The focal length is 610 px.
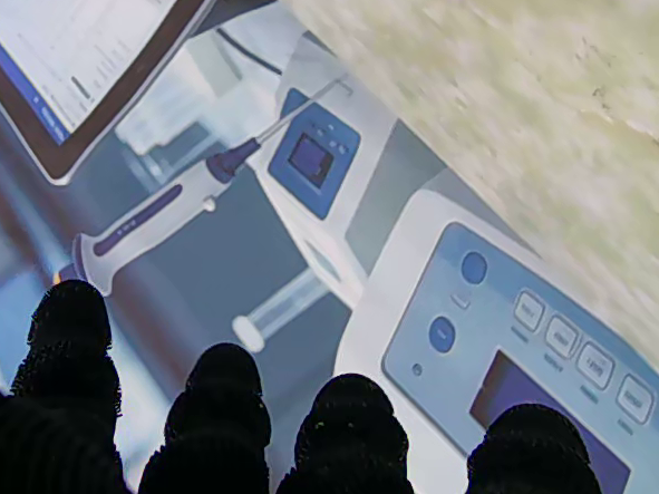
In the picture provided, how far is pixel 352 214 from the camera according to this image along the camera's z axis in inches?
26.59

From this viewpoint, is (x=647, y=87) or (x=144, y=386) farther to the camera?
(x=144, y=386)

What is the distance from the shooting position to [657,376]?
632 millimetres

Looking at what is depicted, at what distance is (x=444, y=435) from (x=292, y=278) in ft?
0.673

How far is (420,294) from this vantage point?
2.132 feet

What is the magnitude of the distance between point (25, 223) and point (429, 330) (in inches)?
19.44

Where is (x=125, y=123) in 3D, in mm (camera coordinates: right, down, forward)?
(-261, -159, 743)

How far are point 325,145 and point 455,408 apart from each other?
30.3 centimetres

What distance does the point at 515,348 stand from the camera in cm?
63.4

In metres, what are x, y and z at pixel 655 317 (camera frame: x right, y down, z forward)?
(0.228, 0.048, 0.507)

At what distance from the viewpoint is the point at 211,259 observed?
2.241ft

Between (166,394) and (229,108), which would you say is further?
(229,108)

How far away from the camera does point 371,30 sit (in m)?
0.521

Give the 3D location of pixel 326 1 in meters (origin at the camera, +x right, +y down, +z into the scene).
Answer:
(-0.004, -0.227, 0.561)

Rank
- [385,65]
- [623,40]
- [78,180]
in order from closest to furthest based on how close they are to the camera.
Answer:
[623,40], [385,65], [78,180]

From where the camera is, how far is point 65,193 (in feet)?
2.374

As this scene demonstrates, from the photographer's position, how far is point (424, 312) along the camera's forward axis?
64.5 cm

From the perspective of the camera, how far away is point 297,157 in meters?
0.707

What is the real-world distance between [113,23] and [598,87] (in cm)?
66.9

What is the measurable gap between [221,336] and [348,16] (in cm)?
34.9

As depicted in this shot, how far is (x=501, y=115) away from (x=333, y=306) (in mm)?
283

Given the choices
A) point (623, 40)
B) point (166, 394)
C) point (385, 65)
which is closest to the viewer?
point (623, 40)

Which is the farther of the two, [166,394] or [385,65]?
[166,394]
